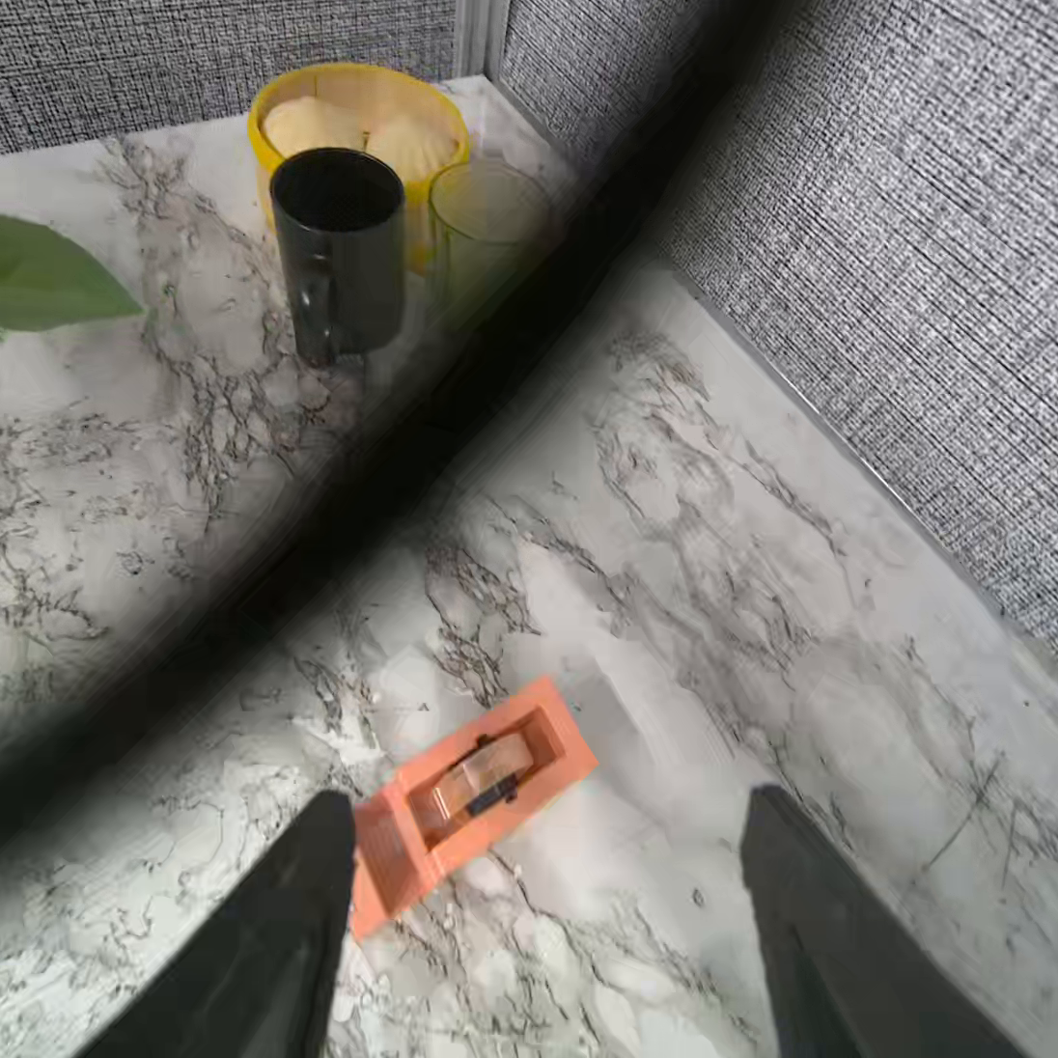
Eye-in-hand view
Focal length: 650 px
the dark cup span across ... 7.5 centimetres.
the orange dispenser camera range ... 26.9 centimetres.
